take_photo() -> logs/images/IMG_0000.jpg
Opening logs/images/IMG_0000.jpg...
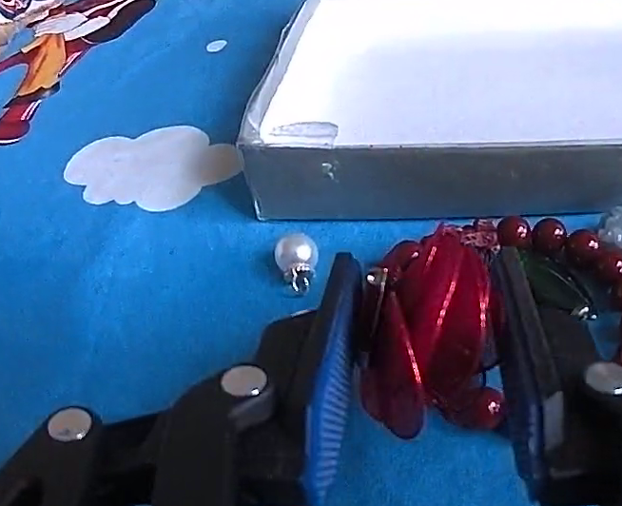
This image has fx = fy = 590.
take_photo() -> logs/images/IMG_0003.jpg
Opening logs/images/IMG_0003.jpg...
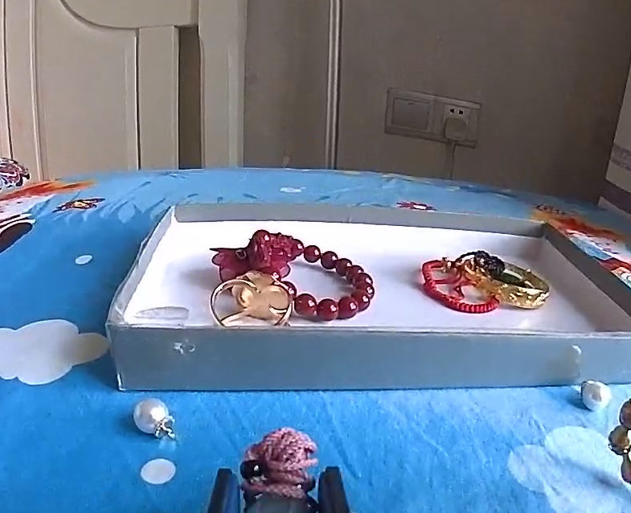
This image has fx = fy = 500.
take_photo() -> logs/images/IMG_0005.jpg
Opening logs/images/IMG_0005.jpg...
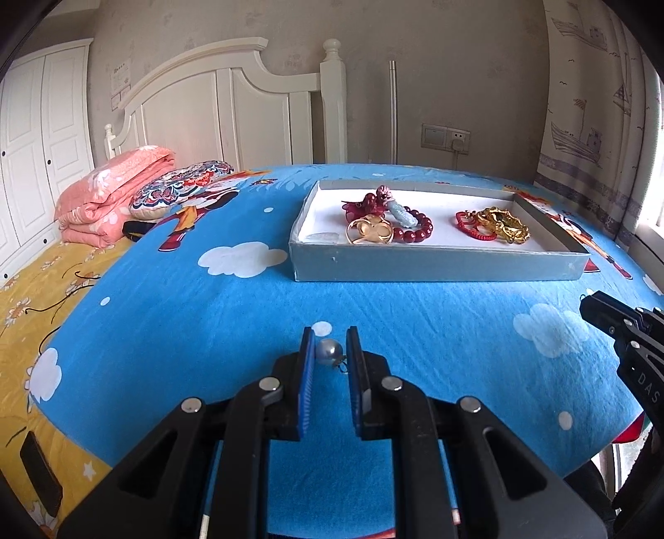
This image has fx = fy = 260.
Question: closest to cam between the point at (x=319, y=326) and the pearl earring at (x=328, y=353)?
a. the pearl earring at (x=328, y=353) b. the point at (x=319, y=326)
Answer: a. the pearl earring at (x=328, y=353)

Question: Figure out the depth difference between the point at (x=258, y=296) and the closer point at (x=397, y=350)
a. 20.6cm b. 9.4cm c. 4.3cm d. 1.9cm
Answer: c. 4.3cm

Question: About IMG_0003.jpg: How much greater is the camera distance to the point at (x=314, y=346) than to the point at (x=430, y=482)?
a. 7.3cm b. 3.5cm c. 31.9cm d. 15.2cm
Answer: b. 3.5cm

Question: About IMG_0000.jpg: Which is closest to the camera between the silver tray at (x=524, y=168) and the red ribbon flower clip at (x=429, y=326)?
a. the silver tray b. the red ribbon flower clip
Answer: b. the red ribbon flower clip

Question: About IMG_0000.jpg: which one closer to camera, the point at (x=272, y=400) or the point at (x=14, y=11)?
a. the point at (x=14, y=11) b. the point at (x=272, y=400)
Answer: b. the point at (x=272, y=400)

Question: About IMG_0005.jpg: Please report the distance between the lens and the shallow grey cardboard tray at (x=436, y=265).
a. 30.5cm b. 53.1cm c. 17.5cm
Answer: c. 17.5cm

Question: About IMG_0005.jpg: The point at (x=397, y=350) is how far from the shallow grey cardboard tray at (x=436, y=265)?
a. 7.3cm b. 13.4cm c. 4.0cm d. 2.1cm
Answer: a. 7.3cm

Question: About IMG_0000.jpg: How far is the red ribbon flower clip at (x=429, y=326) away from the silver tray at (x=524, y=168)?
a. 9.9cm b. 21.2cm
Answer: a. 9.9cm

